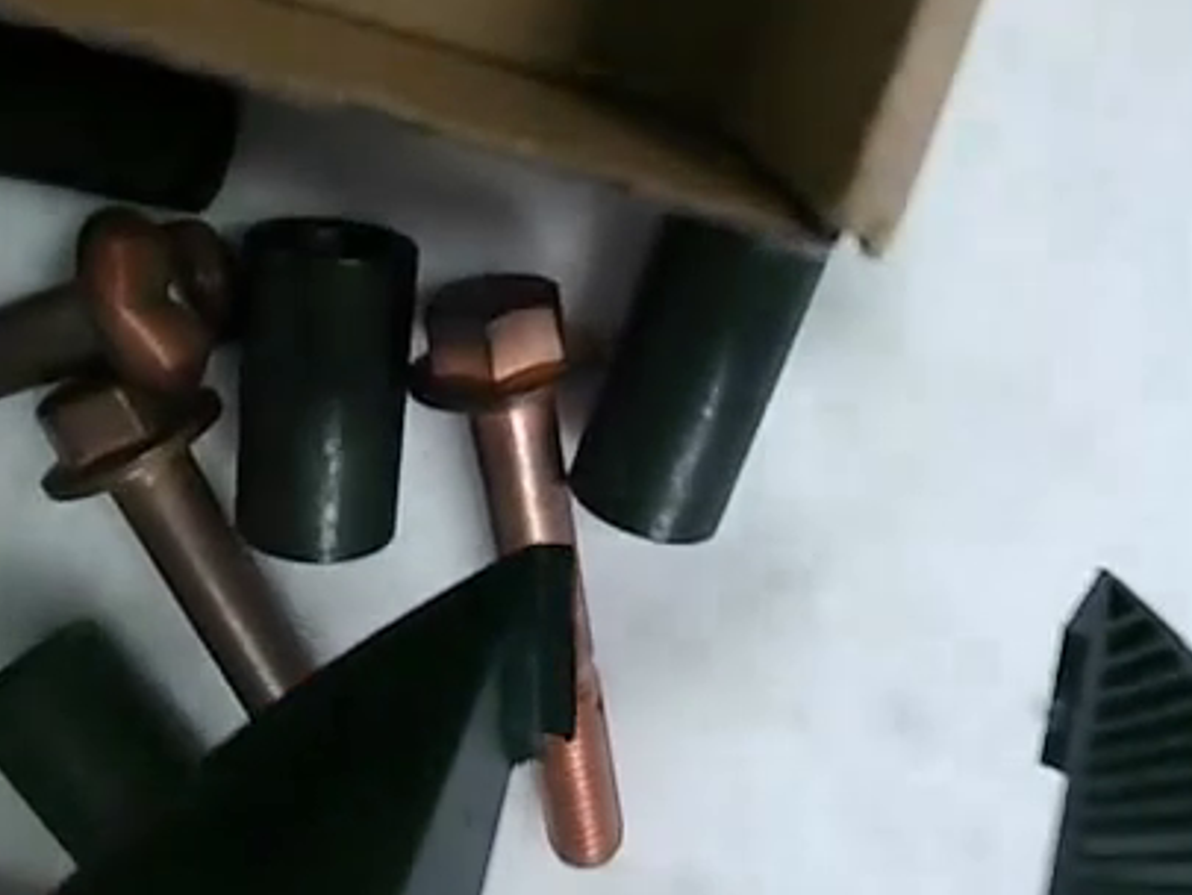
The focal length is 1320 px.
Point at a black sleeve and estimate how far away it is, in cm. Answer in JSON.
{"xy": [325, 390], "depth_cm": 13.9}
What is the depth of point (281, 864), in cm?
8.8
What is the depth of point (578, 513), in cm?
15.5
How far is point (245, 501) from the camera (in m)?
0.145
